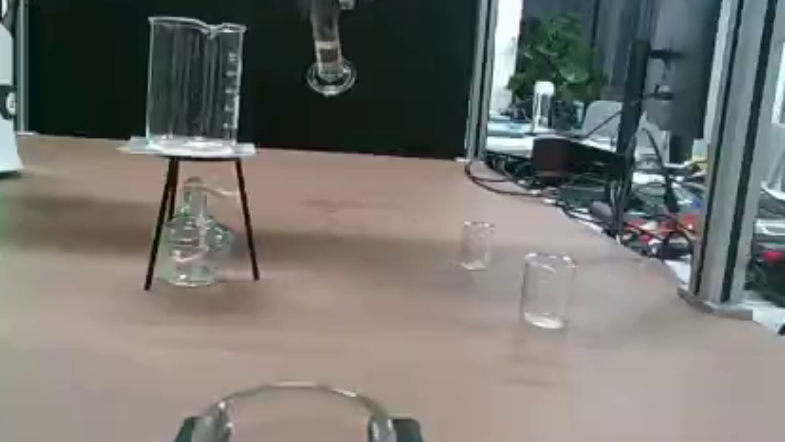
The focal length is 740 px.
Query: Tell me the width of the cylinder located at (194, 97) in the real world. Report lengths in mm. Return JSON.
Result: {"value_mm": 85}
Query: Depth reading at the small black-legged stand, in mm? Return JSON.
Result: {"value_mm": 668}
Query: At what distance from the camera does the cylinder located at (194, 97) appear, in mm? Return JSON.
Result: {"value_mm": 695}
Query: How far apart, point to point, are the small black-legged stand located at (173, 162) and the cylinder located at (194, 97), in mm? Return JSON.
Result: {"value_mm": 69}
